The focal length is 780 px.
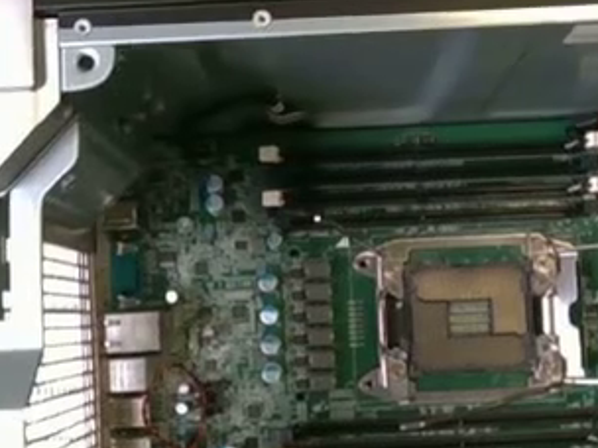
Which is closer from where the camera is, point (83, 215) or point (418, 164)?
point (83, 215)

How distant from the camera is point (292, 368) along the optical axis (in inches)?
14.03

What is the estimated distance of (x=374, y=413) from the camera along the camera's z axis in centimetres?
35.2

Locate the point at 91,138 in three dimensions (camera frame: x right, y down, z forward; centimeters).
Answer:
(-6.6, -2.7, 25.0)

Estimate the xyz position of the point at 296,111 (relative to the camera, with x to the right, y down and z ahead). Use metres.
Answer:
(-0.001, -0.048, 0.340)

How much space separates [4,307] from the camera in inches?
9.01

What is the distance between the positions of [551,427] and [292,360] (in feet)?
0.403

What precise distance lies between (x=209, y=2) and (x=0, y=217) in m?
0.088

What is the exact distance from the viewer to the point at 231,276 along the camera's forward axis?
0.363 meters

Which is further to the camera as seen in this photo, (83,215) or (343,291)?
(343,291)

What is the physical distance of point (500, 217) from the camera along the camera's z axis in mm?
362

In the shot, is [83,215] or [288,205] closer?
[83,215]

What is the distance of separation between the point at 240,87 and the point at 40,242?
0.331ft

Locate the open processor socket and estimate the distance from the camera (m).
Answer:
(469, 313), 0.357 m

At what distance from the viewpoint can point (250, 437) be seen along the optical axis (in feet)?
1.157

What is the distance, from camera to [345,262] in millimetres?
362

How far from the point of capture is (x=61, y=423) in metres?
0.256

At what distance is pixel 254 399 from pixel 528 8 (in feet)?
0.703
